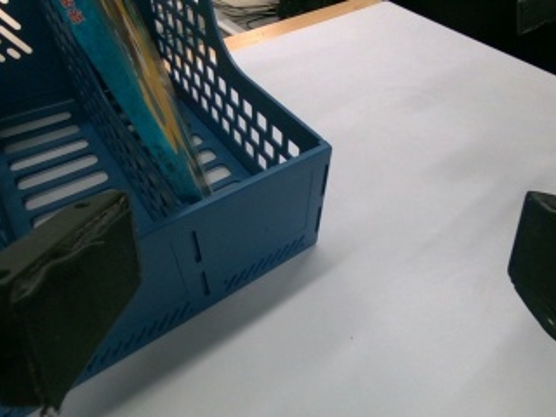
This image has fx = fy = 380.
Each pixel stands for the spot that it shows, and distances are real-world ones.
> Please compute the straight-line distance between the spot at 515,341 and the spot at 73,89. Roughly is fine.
39 centimeters.
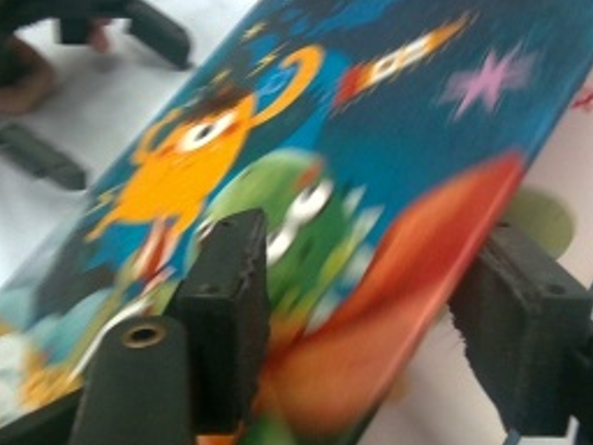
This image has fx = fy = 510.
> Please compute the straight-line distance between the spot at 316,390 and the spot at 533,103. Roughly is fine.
7 centimeters.
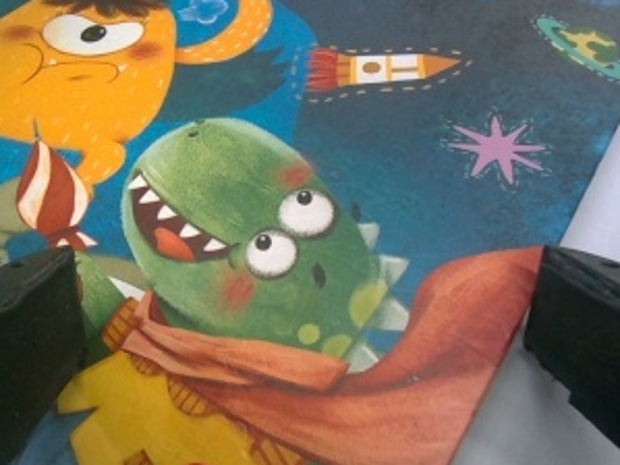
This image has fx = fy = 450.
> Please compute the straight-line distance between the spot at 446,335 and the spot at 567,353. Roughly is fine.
2 centimeters.
